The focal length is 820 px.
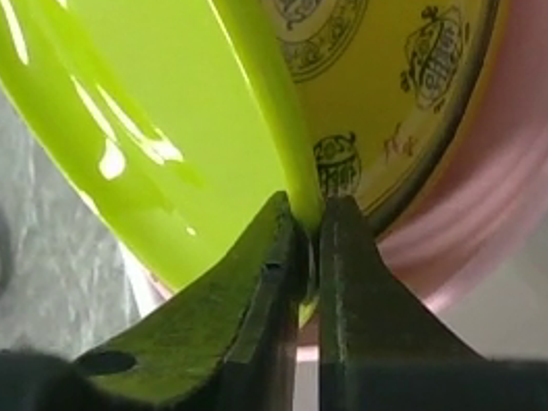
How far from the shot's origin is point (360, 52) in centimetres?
18.3

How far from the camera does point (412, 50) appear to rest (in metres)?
0.169

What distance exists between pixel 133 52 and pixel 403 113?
0.067 meters

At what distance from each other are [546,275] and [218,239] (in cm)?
18.3

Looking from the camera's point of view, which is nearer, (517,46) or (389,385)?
(389,385)

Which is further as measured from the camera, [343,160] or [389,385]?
[343,160]

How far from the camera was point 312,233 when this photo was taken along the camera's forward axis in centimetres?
12.6

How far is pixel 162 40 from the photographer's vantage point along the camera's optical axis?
0.179m

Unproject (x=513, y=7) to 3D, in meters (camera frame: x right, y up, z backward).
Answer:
(0.045, 0.037, -0.147)

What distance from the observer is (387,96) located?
17.5 centimetres

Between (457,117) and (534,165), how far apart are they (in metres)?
0.024

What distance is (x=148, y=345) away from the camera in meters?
0.082

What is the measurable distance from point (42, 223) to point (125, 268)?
0.161 m

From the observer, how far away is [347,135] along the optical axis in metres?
0.184

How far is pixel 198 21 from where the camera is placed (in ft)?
0.529

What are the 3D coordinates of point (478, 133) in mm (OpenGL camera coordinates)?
(39, 14, -153)

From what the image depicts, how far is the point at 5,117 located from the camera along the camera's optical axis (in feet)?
2.660

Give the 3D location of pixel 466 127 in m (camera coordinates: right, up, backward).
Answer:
(0.037, 0.015, -0.155)

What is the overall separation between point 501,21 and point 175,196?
0.320 feet

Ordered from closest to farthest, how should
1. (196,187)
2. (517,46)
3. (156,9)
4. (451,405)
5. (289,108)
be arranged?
(451,405) → (289,108) → (517,46) → (156,9) → (196,187)

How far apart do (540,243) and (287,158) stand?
0.773 feet

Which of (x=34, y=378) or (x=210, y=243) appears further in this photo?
(x=210, y=243)

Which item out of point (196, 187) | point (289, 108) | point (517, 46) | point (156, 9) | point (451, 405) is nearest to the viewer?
point (451, 405)
